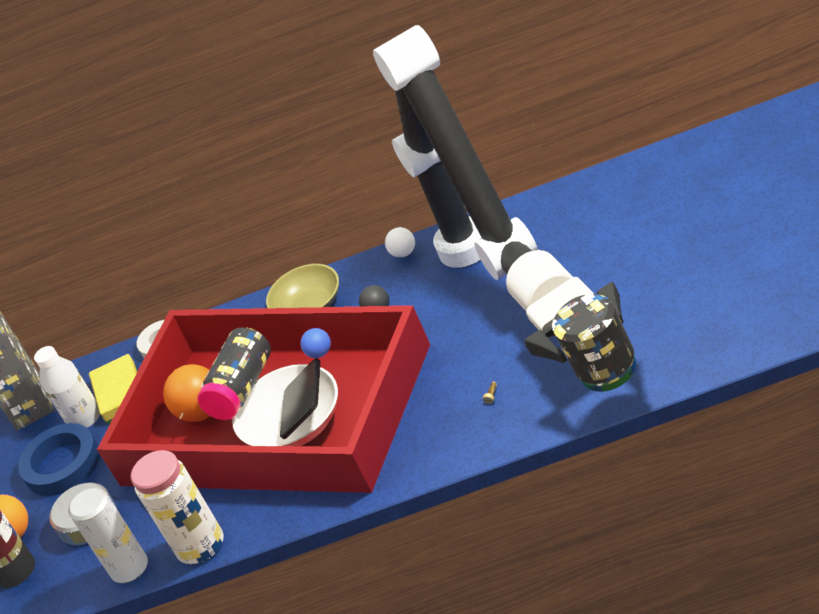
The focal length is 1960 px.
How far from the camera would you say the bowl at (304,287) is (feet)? 9.2 feet
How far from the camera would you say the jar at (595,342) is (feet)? 7.6 feet
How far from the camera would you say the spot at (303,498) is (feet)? 8.3 feet
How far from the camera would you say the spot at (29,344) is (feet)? 13.8 feet
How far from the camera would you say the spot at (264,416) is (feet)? 8.6 feet
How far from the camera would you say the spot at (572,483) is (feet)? 11.2 feet
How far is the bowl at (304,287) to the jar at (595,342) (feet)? 2.0 feet
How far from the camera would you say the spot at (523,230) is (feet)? 8.3 feet
